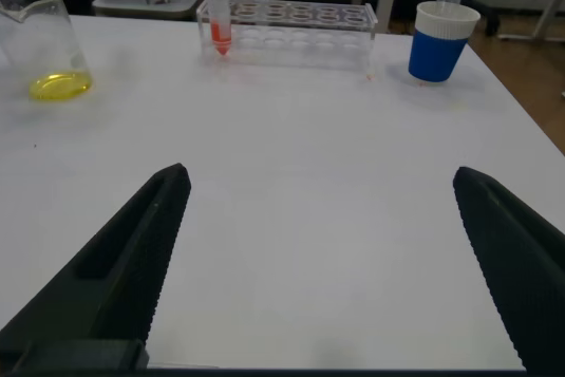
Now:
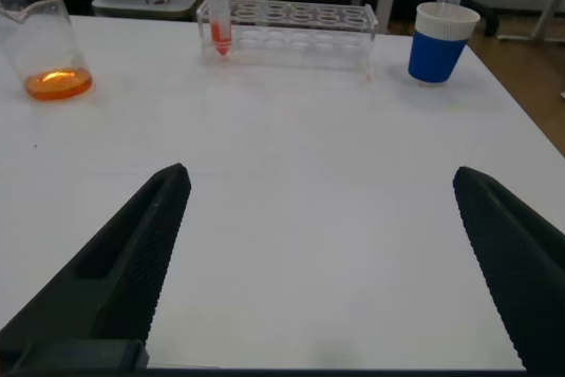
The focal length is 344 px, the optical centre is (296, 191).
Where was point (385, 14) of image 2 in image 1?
[386, 13]
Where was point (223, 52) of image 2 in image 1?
[223, 51]
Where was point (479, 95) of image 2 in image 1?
[480, 94]
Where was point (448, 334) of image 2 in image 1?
[448, 334]
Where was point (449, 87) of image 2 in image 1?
[450, 86]
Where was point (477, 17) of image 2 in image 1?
[478, 16]
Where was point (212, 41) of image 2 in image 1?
[212, 41]
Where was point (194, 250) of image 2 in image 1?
[194, 250]
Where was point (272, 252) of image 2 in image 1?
[272, 252]
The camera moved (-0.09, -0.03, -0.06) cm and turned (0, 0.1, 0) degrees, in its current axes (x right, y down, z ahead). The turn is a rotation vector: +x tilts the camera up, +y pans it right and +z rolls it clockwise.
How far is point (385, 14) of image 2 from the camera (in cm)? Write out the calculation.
Match in image 1: (386, 13)
Lens distortion: small
Corrected for the turn = (386, 13) rotated by (0, -0.1, 0) degrees = (385, 13)
Shift in y = 13 - 14 = -1 px, too small to triangulate
Estimated depth ≈ 166.7 cm
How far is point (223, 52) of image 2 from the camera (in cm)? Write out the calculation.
Match in image 1: (223, 51)
Lens distortion: small
Corrected for the turn = (223, 51) rotated by (0, -0.1, 0) degrees = (222, 51)
Shift in x = 222 - 223 = -1 px, too small to triangulate
Estimated depth ≈ 49.5 cm
